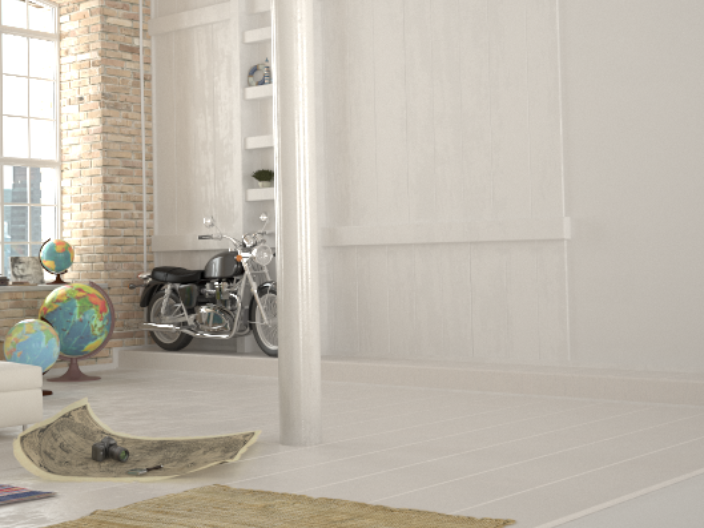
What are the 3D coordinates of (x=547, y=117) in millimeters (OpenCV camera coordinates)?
(1514, -1144, 9356)

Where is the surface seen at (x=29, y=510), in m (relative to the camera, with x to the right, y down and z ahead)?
(-1.34, 1.03, 4.90)

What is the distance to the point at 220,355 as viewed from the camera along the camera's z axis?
10792 mm

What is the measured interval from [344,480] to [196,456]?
0.97 meters

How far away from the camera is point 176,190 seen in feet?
39.1

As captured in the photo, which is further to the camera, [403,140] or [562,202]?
[403,140]

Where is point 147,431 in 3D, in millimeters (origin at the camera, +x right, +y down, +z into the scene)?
(-1249, 1019, 7193)

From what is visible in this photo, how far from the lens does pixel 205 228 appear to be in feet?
38.3

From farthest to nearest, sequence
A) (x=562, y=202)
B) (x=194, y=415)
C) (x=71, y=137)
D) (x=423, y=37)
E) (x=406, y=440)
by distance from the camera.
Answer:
(x=71, y=137) > (x=423, y=37) > (x=562, y=202) > (x=194, y=415) > (x=406, y=440)

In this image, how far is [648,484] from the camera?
17.8ft

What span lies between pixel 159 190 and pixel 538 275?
14.5 ft

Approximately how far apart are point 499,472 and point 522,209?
4.09 meters

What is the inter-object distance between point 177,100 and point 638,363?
17.7ft

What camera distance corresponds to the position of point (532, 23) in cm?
942

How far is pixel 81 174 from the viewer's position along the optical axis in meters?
11.7

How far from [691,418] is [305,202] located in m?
2.86

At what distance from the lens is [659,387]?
825 centimetres

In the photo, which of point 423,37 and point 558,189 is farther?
point 423,37

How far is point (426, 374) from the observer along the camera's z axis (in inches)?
370

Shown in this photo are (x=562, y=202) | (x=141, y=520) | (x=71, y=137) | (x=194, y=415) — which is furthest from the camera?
(x=71, y=137)

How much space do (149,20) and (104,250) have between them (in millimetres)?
2457

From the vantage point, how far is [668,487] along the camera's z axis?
546cm

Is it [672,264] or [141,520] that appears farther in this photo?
[672,264]
